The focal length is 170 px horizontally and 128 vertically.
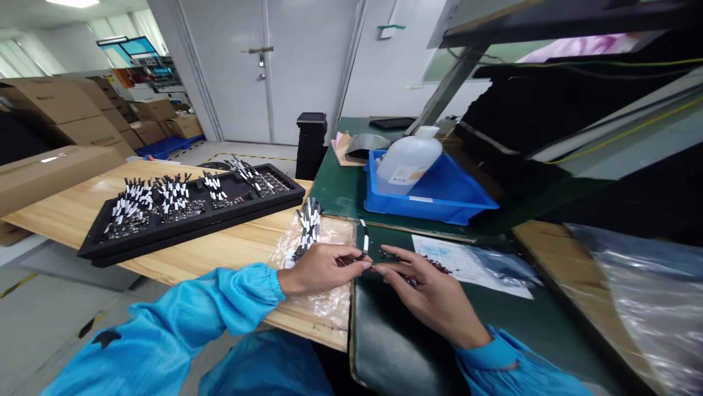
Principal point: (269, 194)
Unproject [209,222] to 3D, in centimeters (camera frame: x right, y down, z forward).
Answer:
(-13.7, 8.5, 39.6)

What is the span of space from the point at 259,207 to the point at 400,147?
1.196ft

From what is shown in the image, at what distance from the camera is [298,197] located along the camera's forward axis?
452 millimetres

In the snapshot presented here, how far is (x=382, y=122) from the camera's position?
0.958 meters

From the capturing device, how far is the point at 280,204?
1.480 ft

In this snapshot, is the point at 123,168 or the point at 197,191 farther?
the point at 123,168

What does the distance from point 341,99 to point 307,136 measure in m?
1.200

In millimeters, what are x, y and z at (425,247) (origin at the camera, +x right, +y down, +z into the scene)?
(322, 146, 359)

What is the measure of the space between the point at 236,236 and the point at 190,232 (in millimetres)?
104

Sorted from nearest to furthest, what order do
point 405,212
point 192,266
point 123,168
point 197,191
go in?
1. point 192,266
2. point 405,212
3. point 197,191
4. point 123,168

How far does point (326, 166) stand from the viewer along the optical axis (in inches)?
25.26

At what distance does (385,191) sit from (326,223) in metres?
0.198

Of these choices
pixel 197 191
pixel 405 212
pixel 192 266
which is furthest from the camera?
pixel 197 191

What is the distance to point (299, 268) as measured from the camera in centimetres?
27.0

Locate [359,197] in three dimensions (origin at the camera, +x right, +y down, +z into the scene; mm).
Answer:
(247, 13, 477)

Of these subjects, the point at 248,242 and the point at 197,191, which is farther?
the point at 197,191

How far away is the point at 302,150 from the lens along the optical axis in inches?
45.18

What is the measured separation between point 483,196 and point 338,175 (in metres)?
0.323

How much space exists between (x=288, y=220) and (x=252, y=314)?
0.835ft

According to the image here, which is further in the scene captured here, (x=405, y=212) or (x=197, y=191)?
(x=197, y=191)

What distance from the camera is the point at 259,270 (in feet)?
0.898

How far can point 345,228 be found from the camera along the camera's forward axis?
15.65 inches

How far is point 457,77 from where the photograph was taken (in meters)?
0.623
